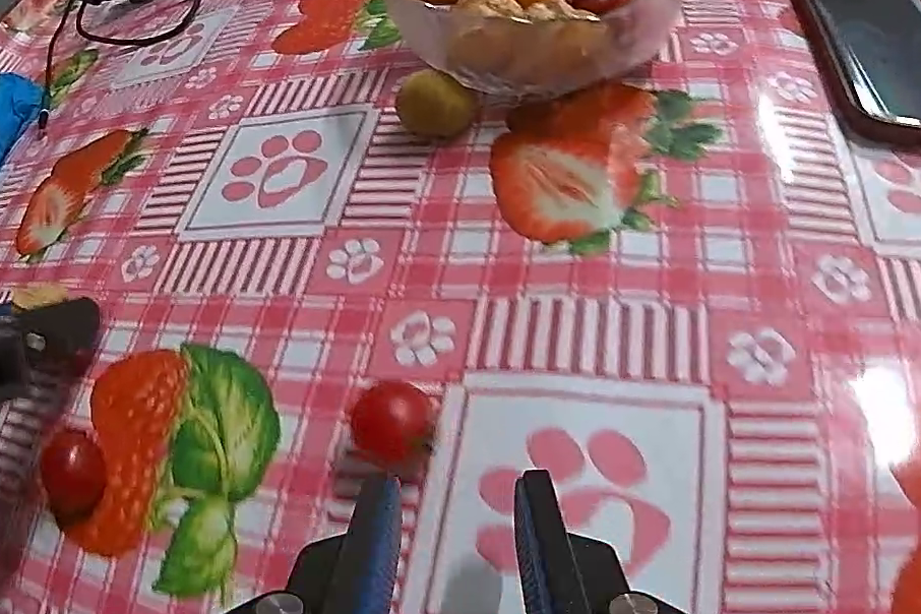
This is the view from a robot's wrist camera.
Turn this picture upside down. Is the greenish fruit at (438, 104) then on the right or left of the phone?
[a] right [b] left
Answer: [a] right
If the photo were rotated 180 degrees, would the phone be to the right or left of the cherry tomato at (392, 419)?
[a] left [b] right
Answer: [a] left
